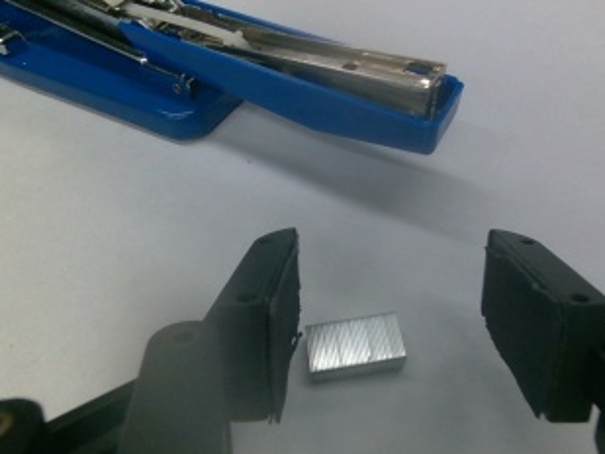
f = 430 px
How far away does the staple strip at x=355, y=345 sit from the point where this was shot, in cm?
11 cm
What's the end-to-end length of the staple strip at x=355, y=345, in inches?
1 in
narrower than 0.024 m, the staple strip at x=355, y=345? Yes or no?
Yes
